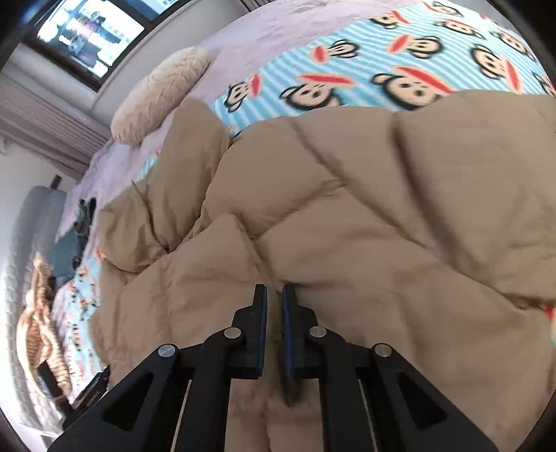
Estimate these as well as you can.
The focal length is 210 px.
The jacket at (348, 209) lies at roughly 0.109 m from the camera.
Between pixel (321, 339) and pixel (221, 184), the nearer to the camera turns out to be pixel (321, 339).
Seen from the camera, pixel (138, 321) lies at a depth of 0.161 m.
